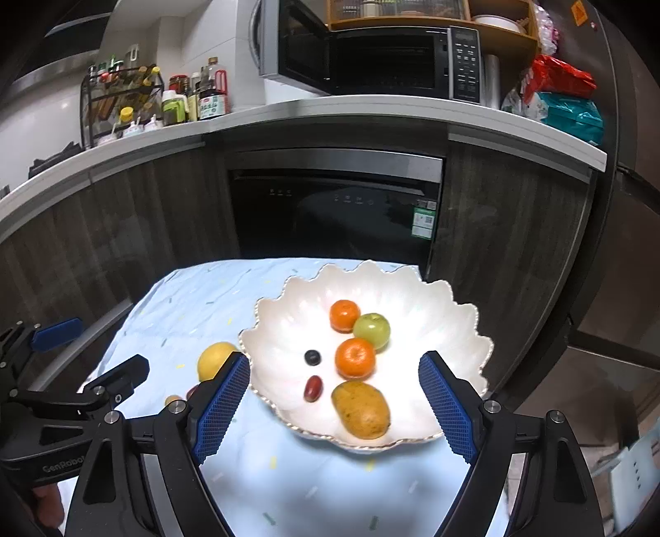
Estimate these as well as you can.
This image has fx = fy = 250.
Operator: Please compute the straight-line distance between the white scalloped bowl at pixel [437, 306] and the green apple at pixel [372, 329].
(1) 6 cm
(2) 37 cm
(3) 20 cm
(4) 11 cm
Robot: (4) 11 cm
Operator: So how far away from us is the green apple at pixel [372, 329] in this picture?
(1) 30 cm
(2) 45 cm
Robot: (1) 30 cm
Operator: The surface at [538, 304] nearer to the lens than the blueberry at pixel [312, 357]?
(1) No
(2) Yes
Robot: (1) No
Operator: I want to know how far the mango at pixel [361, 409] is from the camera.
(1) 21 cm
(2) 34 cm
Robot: (1) 21 cm
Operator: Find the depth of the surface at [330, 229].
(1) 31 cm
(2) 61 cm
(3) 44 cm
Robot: (2) 61 cm
